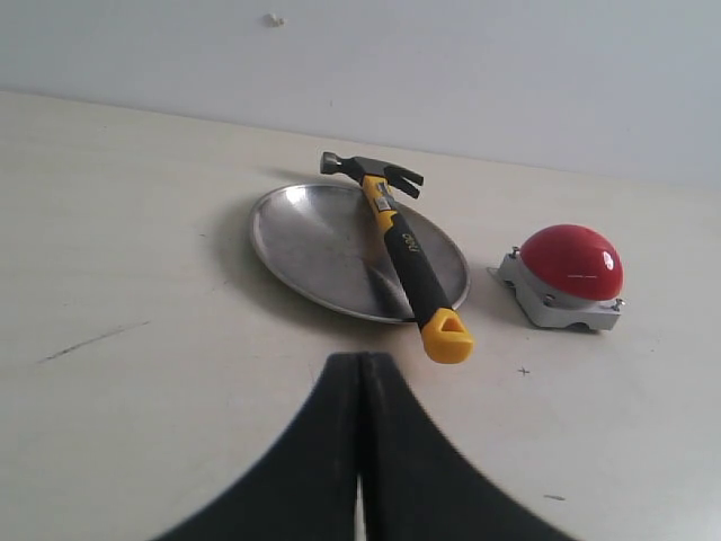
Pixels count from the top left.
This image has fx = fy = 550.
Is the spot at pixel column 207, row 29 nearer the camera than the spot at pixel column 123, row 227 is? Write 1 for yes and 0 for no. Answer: 0
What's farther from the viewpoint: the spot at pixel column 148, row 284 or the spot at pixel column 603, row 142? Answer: The spot at pixel column 603, row 142
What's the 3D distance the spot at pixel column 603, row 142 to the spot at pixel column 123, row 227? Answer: About 707mm
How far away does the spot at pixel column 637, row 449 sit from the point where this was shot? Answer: About 399mm
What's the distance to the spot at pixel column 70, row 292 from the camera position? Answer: About 372mm
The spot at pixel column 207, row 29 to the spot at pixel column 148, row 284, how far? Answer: About 331mm
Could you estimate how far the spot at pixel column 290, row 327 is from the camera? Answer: About 402mm
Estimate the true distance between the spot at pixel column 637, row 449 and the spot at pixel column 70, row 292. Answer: About 407mm
